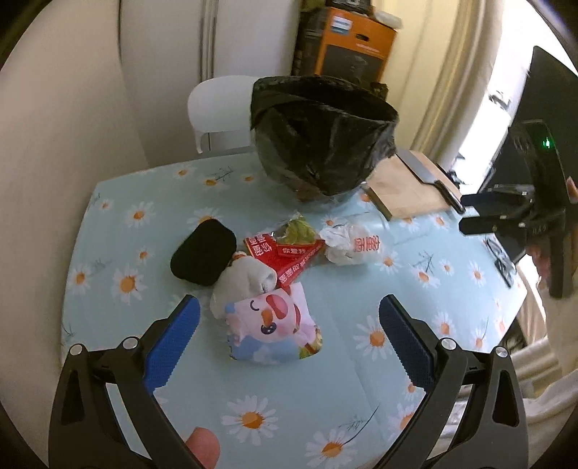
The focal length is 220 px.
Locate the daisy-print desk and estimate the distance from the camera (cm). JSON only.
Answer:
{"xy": [119, 231], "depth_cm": 30.0}

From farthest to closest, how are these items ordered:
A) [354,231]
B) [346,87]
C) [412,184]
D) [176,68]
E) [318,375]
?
1. [176,68]
2. [412,184]
3. [346,87]
4. [354,231]
5. [318,375]

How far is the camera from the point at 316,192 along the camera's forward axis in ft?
1.059

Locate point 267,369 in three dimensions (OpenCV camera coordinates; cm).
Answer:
(-2.3, 15.2, 21.7)

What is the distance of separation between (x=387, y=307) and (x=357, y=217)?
20.2 centimetres

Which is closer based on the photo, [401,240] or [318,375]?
[318,375]

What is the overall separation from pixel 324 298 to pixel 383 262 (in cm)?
12.3

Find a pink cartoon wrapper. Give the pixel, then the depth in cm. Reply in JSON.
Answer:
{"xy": [273, 328], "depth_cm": 20.1}

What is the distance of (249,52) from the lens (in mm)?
914

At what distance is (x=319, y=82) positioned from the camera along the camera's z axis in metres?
0.365

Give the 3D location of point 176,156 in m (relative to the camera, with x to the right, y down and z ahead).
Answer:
(-0.734, -0.517, 1.273)

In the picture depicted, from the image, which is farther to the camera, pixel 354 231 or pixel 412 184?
pixel 412 184

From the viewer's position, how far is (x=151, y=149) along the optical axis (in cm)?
115.3

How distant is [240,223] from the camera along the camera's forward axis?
34.6cm

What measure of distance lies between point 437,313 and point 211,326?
0.333m

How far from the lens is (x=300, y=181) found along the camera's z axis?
1.035 ft

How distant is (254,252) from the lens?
0.286 metres

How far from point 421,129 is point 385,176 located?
2.147ft

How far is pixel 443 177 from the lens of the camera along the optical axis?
0.539 metres
